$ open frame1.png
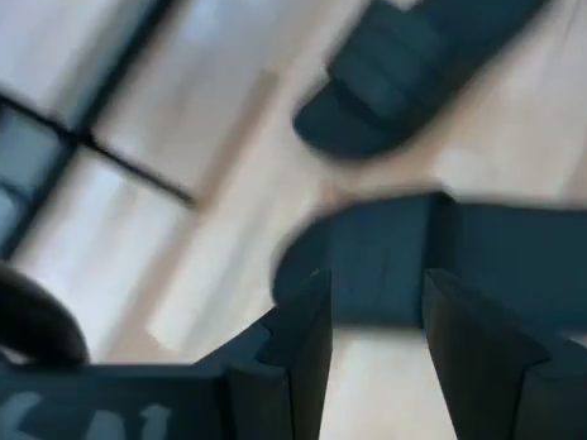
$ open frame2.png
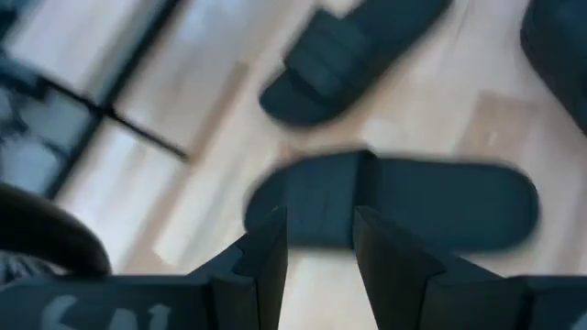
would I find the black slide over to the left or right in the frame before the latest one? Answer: Right.
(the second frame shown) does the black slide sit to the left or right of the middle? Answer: Right.
